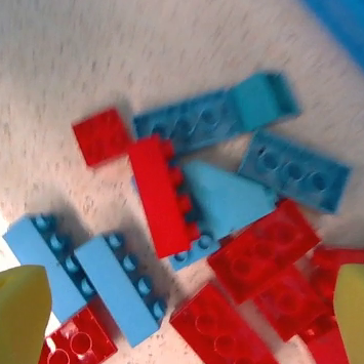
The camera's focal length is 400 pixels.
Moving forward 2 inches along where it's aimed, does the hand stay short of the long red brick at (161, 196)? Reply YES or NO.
YES
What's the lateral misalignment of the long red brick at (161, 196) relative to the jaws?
0.6 inches left
